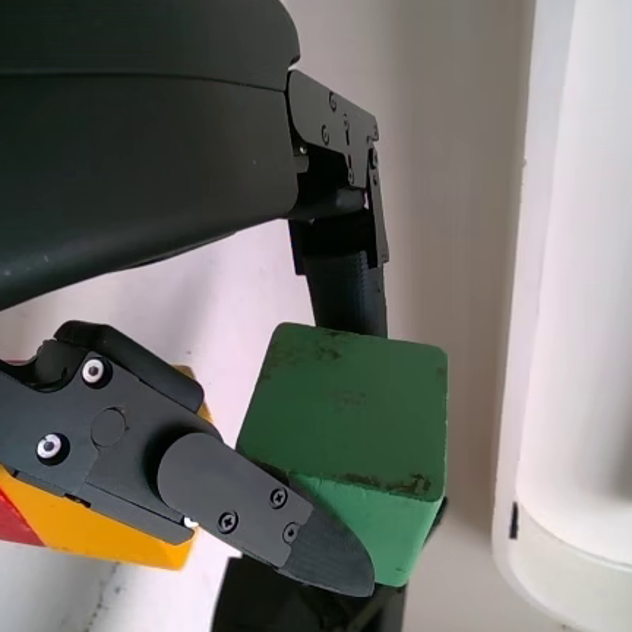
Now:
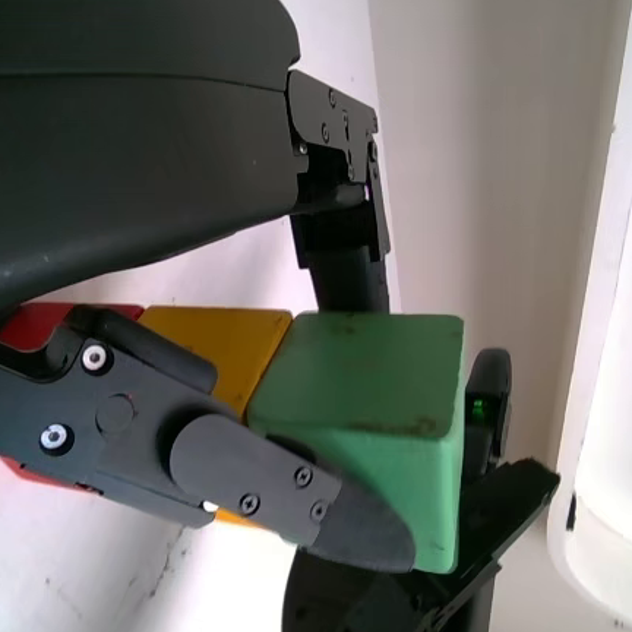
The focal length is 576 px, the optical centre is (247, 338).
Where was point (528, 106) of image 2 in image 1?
[442, 144]
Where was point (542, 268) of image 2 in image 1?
[468, 292]
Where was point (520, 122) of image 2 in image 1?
[436, 159]
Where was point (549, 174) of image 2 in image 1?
[466, 206]
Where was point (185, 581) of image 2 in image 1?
[121, 618]
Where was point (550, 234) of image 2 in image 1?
[473, 261]
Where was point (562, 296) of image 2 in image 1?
[489, 318]
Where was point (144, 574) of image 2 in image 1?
[76, 614]
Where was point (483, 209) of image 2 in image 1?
[410, 240]
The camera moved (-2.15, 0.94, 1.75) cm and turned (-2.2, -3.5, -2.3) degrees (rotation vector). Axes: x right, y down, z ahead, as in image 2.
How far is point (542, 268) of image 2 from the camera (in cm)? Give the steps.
Match in image 1: (468, 292)
Lens distortion: small
With the camera's turn undone = (468, 292) rotated by (2.2, 3.5, 2.3) degrees = (512, 278)
Parallax in x = 512 - 542 = -30 px
Pixels from centre = 512 - 247 = 265 px
Depth = (focal length · move right - pixels from centre · move ahead) / parallax = (576 · (-2.15) - 265 · 1.75) / (-30) = (-1238.4 - 463.75) / (-30) = -1702.15 / (-30) = 56.7 cm
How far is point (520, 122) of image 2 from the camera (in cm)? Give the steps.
Match in image 1: (436, 159)
Lens distortion: small
With the camera's turn undone = (436, 159) rotated by (2.2, 3.5, 2.3) degrees = (486, 139)
Parallax in x = 486 - 520 = -34 px
Pixels from centre = 486 - 247 = 239 px
Depth = (focal length · move right - pixels from centre · move ahead) / parallax = (576 · (-2.15) - 239 · 1.75) / (-34) = (-1238.4 - 418.25) / (-34) = -1656.65 / (-34) = 48.7 cm
